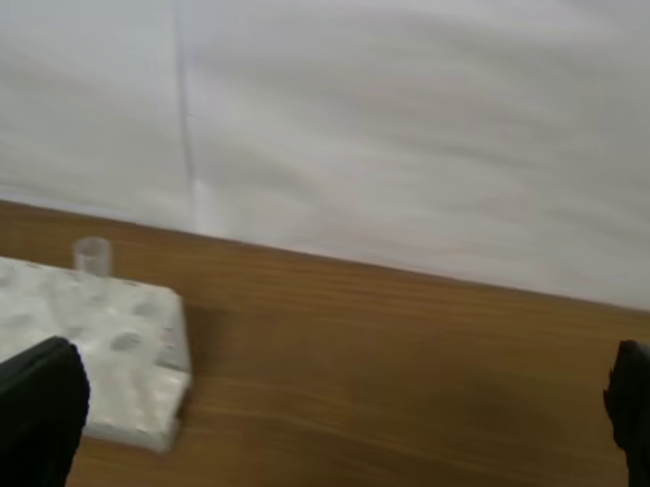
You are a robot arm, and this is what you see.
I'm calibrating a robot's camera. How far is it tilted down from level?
43°.
